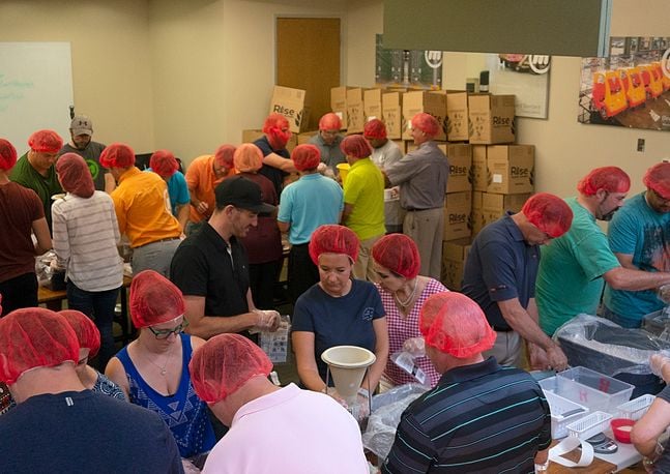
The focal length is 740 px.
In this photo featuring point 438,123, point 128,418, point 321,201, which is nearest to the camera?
point 128,418

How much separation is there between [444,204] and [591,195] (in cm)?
295

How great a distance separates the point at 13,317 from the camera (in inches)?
78.1

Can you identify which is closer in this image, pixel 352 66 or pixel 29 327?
pixel 29 327

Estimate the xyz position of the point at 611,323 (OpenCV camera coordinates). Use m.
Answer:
(1.33, 0.41, 3.56)

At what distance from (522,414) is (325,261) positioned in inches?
47.0

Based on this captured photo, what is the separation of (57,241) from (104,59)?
16.5ft

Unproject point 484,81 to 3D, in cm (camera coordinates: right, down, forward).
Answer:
(141, -147, 702)

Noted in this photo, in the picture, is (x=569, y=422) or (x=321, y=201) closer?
(x=569, y=422)

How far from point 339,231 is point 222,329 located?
655 mm

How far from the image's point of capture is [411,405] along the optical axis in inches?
82.1

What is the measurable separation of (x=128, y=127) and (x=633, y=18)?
589 cm

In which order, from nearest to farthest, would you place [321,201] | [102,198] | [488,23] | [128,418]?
[488,23] < [128,418] < [102,198] < [321,201]

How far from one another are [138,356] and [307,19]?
6500mm

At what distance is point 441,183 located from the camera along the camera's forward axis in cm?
639

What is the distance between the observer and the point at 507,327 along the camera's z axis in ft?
11.4

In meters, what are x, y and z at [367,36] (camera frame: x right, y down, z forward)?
(0.36, -2.26, 8.36)

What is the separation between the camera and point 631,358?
10.4 feet

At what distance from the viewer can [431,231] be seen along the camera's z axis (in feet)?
21.3

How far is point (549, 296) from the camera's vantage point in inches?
147

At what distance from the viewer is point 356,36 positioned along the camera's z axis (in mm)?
8531

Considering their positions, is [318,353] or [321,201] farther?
[321,201]

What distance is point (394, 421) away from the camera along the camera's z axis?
264 centimetres
